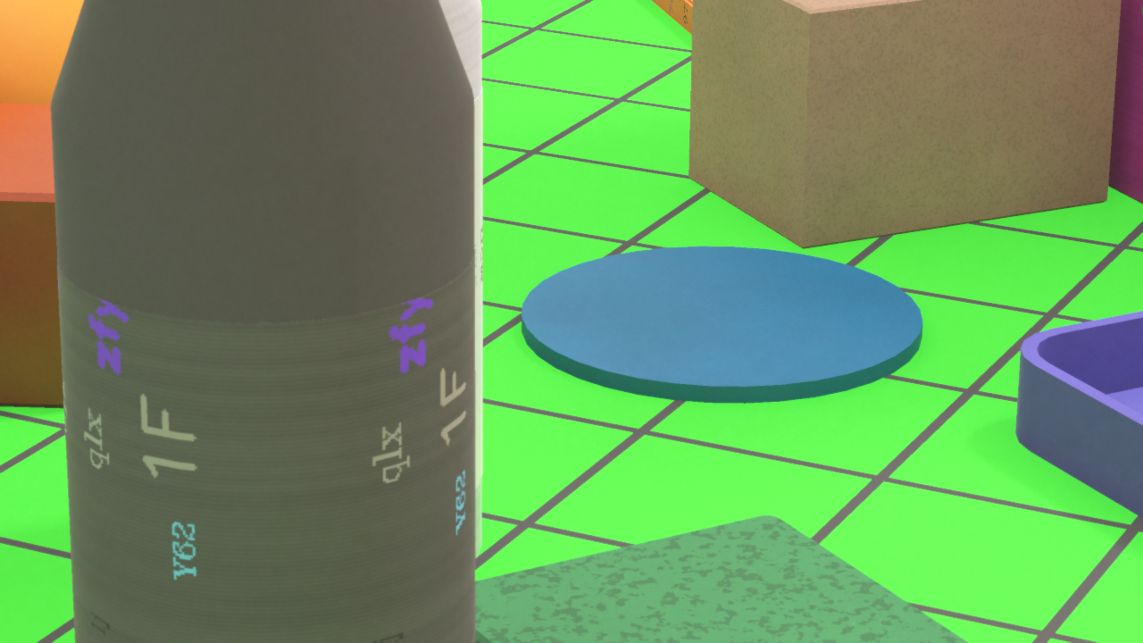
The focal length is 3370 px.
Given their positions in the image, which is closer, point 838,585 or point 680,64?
point 838,585

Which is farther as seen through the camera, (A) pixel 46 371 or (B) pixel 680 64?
(B) pixel 680 64

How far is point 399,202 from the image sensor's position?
462mm

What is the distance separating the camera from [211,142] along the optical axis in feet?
1.48

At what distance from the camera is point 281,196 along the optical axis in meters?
0.45

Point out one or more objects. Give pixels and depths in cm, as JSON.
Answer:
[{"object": "coaster", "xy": [721, 324], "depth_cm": 77.5}]

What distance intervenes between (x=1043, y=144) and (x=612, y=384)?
0.549ft

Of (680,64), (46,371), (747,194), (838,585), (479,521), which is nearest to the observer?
(838,585)

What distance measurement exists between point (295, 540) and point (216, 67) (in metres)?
0.07

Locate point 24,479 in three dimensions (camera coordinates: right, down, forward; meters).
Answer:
(-0.113, 0.033, 0.698)

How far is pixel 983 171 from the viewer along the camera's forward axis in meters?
0.85

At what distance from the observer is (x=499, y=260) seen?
827 mm

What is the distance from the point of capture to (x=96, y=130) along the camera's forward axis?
45.9cm

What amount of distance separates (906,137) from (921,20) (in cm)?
3.0

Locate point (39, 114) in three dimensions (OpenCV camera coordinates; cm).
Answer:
(-12.2, -4.7, 77.0)

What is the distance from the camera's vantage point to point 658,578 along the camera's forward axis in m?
0.57

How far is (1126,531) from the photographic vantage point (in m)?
0.68
